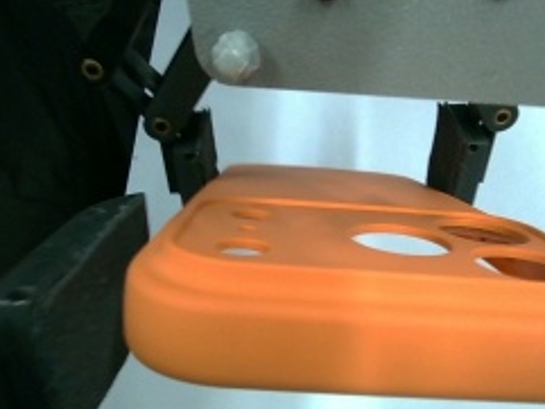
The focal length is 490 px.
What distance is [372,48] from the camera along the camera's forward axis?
0.068 metres

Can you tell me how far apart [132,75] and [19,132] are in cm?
19.7

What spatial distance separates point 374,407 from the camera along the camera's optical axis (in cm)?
22.2

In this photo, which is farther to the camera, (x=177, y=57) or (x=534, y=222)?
(x=534, y=222)

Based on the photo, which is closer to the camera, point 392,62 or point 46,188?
point 392,62

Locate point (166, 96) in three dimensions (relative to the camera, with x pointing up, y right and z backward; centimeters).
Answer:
(2.8, -2.7, -12.7)

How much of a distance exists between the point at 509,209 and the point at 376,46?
217 mm

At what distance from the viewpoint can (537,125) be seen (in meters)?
0.266

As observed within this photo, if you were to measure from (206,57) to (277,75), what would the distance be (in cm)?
1.0

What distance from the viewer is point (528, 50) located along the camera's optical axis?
66mm

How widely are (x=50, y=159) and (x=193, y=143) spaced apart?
0.196 meters

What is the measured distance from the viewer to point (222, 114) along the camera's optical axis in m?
0.260

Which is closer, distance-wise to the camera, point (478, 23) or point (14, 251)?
point (478, 23)

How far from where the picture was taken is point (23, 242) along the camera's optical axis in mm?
275

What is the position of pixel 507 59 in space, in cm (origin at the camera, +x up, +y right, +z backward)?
(2.1, 3.3, -6.7)

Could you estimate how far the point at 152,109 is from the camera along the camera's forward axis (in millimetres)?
130

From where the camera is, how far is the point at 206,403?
0.219 m
